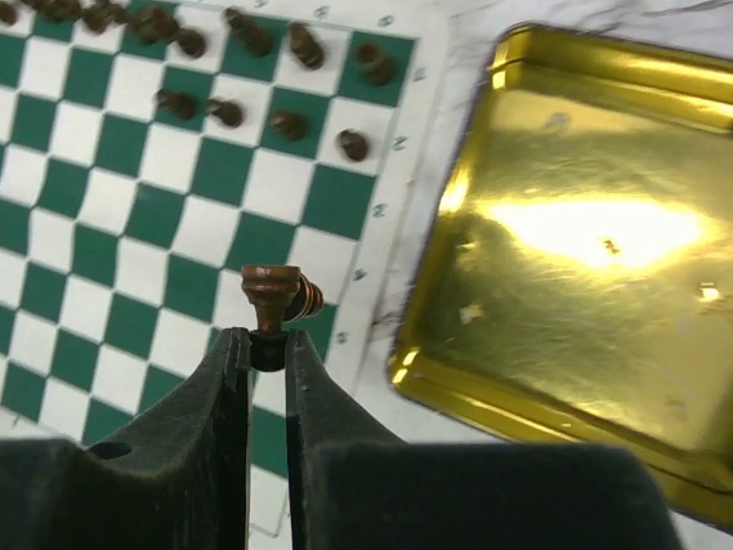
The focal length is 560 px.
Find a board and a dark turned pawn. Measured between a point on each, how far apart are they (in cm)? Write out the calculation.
Board: pixel (117, 201), depth: about 36.1 cm
Dark turned pawn: pixel (179, 103), depth: about 33.3 cm
Offset across the image: about 7.1 cm
Depth offset = 36.1 - 33.3 = 2.8 cm
Distance = sqrt(offset across the image^2 + depth offset^2) = sqrt(7.1^2 + 2.8^2) = 7.6 cm
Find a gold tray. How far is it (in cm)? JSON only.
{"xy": [618, 322], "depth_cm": 26.9}
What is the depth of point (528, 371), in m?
0.283
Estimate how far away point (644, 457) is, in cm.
26.2
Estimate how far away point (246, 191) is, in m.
0.331
